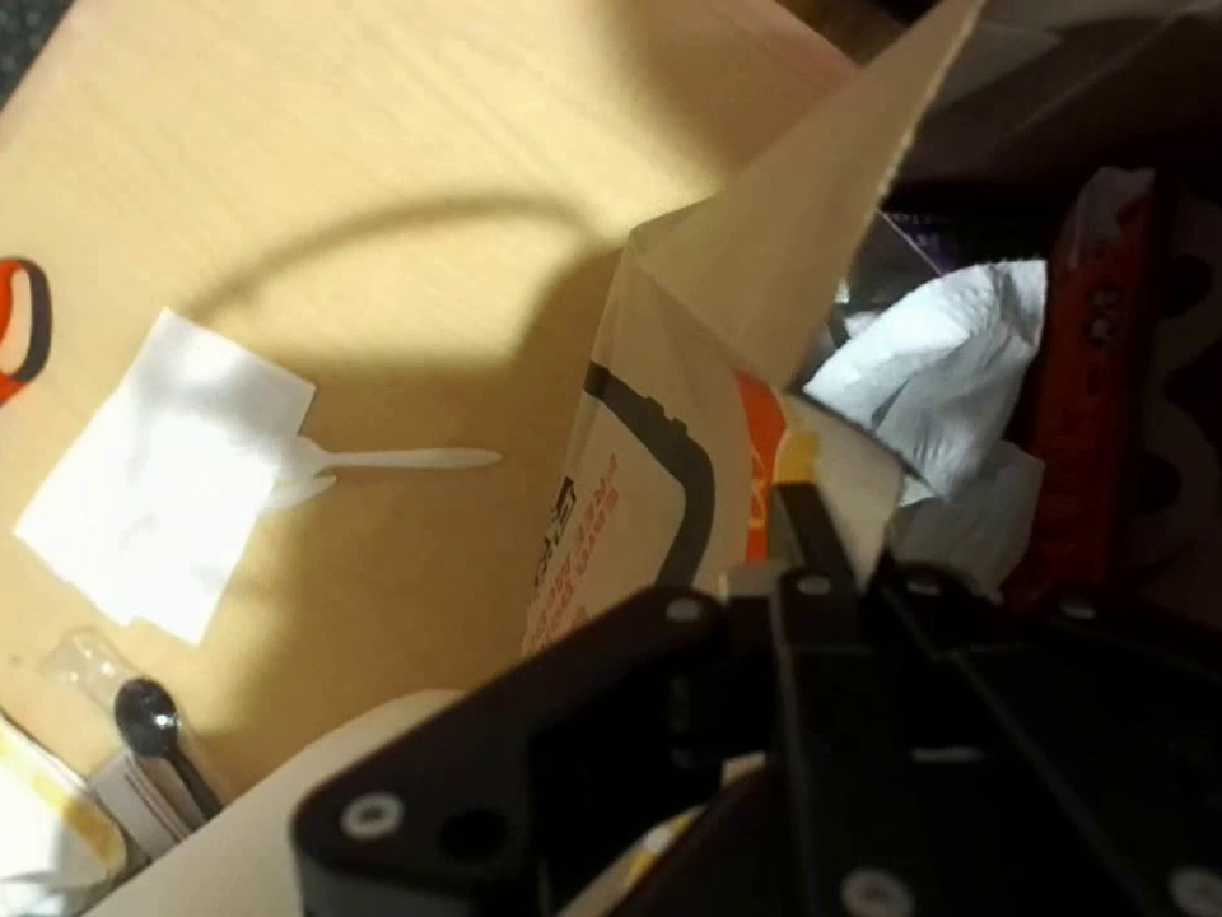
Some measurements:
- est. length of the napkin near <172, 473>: 17.6 centimeters.
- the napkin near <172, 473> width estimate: 11.4 centimeters.
